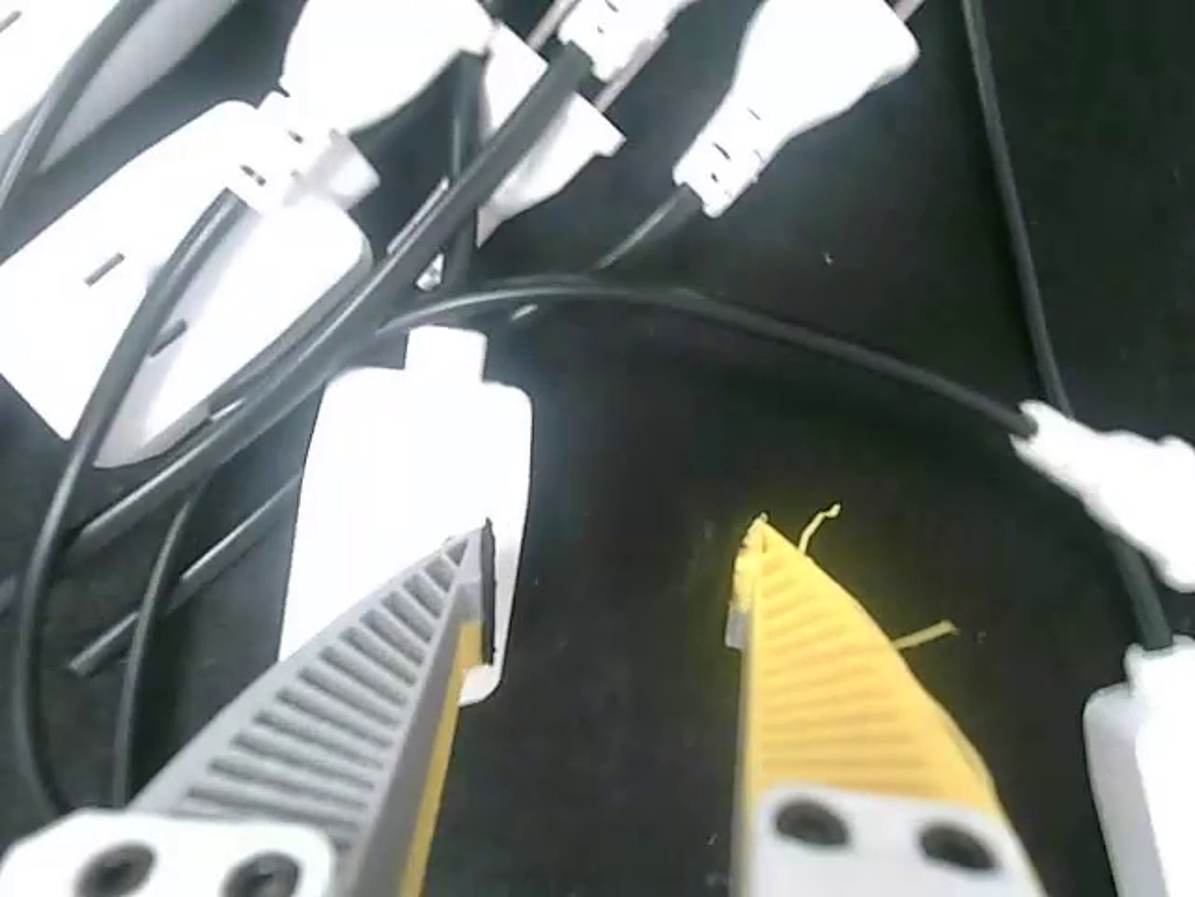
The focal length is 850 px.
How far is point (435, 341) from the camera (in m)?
0.12
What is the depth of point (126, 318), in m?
0.12
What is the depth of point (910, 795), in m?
0.08
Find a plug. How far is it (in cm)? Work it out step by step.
Pixel: (1134, 481)
Edge pixels: (1093, 515), (1156, 441)
Size in the image = √((1156 − 1093)² + (515 − 441)²) = 97 px
True size ≈ 1.5 cm
Distance = focal length × true size ÷ size in the image = 850 × 1.5 ÷ 97 = 13.1 cm
